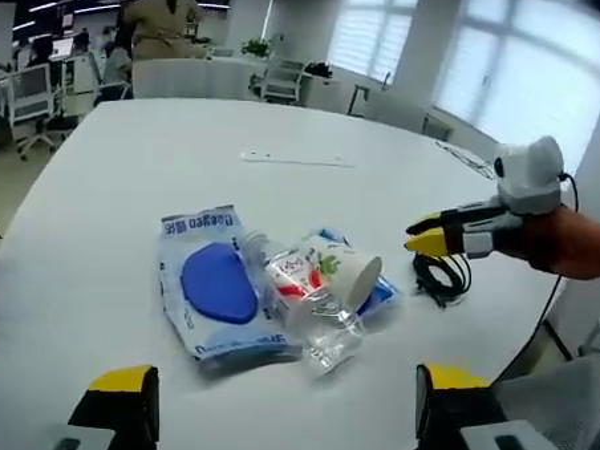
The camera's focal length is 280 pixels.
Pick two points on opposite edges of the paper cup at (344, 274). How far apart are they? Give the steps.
True size ≈ 7.7 cm
Edges: (310, 261), (374, 286)
Size in pixels = √((374 − 310)² + (286 − 261)²) = 69 px
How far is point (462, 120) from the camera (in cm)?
219.5
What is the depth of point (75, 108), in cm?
291.6
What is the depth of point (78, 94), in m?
3.426
